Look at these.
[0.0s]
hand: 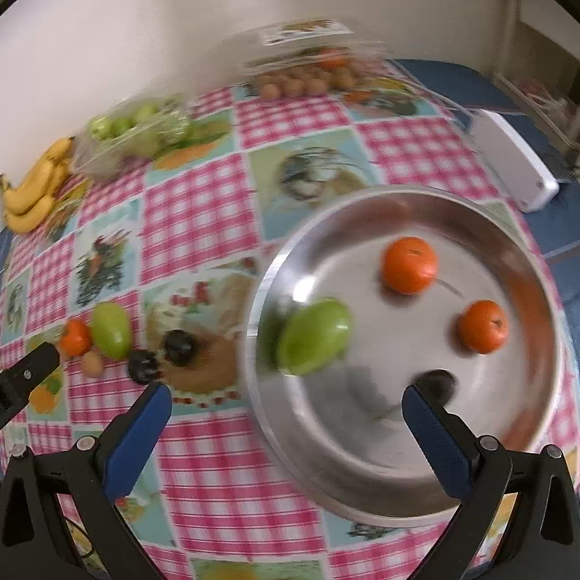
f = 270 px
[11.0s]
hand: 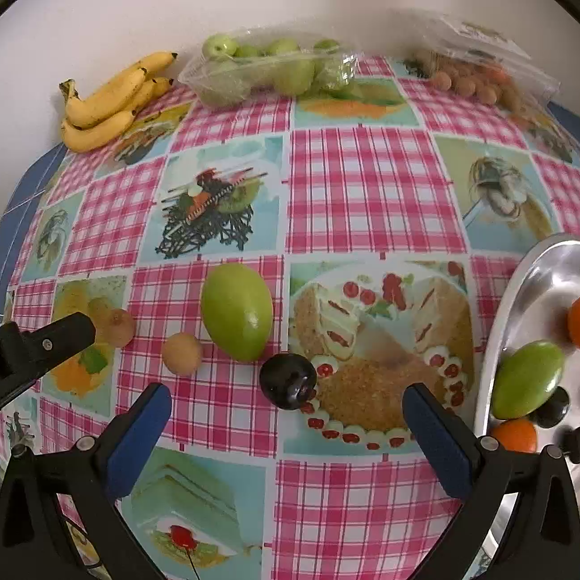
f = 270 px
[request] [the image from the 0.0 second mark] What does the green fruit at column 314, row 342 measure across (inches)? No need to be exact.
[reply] Something like 2 inches.
